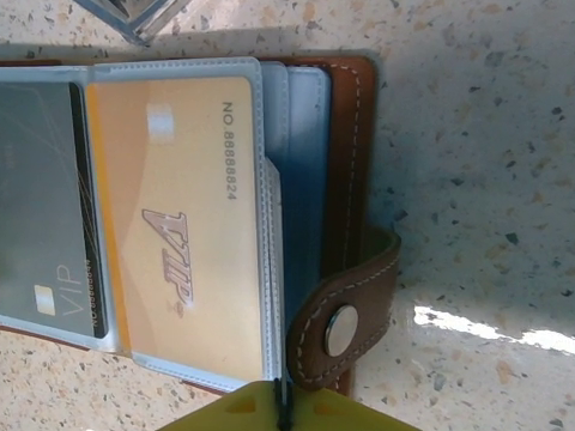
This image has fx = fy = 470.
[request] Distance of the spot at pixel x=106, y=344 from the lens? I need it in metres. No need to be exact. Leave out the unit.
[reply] 0.16
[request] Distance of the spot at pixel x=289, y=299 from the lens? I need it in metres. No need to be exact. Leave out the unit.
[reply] 0.12
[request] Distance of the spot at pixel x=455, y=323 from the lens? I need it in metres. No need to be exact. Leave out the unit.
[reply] 0.12
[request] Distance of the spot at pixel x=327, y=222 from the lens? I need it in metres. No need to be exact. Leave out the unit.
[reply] 0.12
